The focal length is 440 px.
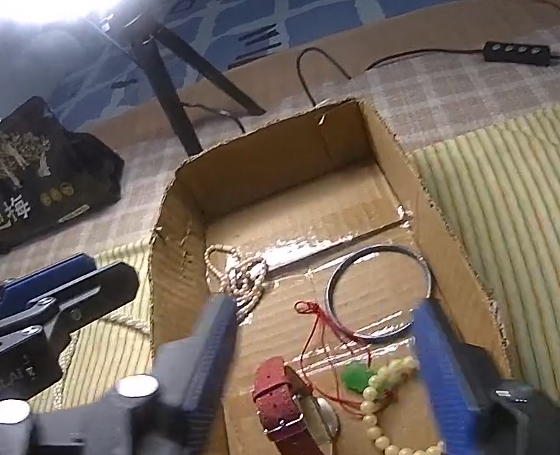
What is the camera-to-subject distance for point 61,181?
438 millimetres

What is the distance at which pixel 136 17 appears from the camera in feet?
1.155

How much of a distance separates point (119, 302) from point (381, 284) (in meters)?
0.168

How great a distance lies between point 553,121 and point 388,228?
0.550 ft

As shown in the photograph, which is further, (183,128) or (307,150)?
(183,128)

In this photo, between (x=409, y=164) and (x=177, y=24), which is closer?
(x=409, y=164)

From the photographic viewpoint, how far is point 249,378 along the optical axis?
0.906ft

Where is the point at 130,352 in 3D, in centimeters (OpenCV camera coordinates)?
(-12.1, 10.2, 33.2)

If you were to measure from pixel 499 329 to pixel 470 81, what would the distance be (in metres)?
0.283

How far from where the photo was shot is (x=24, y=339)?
0.386ft

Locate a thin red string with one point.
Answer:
(317,321)

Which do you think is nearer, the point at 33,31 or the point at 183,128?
the point at 183,128

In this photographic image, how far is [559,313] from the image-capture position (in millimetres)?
218

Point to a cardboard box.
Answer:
(460, 264)

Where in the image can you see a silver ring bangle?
[378, 292]

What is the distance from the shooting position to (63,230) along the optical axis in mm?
478

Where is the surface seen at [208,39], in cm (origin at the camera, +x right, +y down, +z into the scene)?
(-12.9, -32.0, 70.4)

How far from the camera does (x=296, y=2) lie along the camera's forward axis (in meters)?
0.680

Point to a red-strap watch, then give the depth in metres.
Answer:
(292,414), 0.191 metres

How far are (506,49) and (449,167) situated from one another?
162mm

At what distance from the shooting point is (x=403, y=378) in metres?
0.235

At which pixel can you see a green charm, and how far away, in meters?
[355, 377], 0.244 meters
